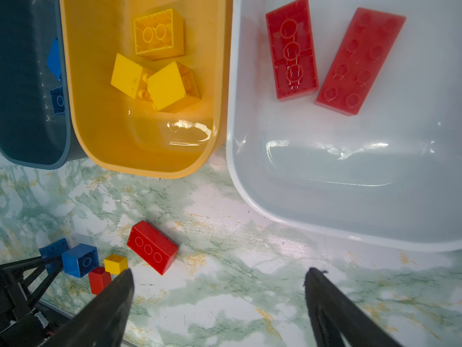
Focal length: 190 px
How distant is the long red lego at [375, 28] from the gripper fingertips, in mm?
Answer: About 186 mm.
What vertical correction in the tool frame aligns the tool tip with the yellow tub at [136, 140], in mm?
Answer: 7 mm up.
By how much, and which way, is the yellow tub at [136, 140] off to the side of the gripper, in mm?
Answer: 101 mm left.
What's the forward offset of the yellow tub at [136, 140] from the fingertips along the tool axis, in mm?
Answer: About 177 mm.
